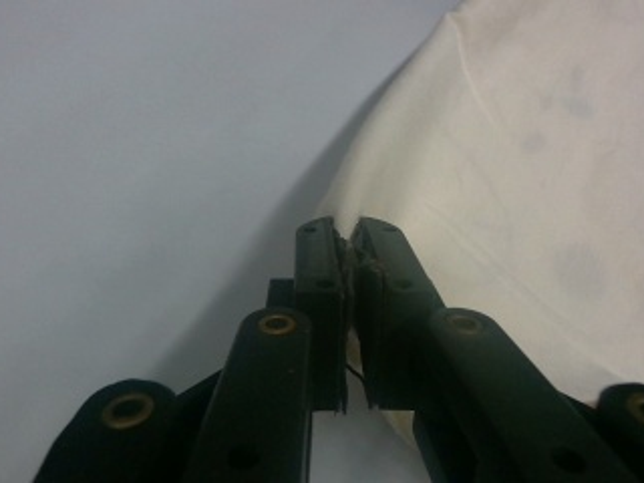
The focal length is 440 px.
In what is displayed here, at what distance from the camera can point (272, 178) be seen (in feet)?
0.550

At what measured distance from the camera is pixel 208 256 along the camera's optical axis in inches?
5.95

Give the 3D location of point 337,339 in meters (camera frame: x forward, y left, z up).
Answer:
(0.080, -0.003, -0.018)

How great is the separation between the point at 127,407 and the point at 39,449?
3.50 inches

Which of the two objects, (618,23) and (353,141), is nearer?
(353,141)

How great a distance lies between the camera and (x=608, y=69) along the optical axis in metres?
0.211

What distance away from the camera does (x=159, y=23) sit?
0.661 feet

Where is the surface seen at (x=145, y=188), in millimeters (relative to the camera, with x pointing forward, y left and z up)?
(161, 67, 20)

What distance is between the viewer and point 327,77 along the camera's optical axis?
0.194 meters

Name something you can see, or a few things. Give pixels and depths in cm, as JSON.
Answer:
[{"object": "cream fabric", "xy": [522, 182], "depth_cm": 17.4}]

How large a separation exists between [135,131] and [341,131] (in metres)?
0.084

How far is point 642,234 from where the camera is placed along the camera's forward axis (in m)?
0.170

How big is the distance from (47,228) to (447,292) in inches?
5.58

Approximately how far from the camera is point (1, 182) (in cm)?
15.8

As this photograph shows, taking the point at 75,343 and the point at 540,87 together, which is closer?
the point at 75,343

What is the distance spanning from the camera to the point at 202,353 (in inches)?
5.40

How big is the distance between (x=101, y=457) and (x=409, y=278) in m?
0.057

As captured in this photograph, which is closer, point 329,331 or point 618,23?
point 329,331
